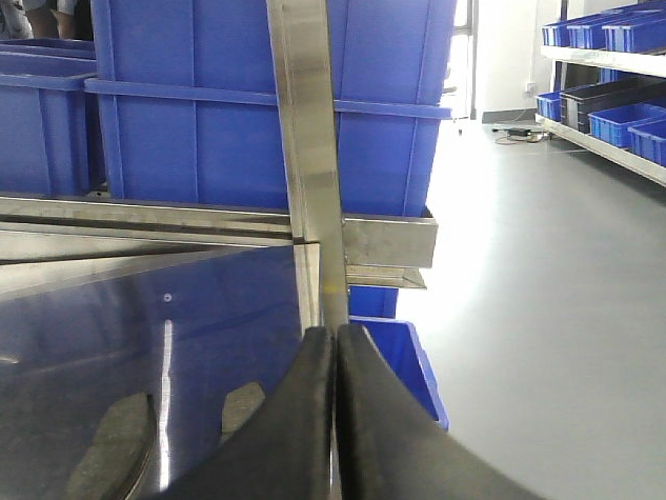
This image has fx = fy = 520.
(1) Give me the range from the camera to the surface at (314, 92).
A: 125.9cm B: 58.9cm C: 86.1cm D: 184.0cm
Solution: B
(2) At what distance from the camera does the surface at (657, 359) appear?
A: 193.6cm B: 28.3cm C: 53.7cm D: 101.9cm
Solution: A
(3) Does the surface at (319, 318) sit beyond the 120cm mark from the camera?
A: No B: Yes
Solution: A
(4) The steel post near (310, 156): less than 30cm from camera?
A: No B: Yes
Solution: A
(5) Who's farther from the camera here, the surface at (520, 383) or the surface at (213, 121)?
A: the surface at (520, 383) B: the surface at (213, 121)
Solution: A
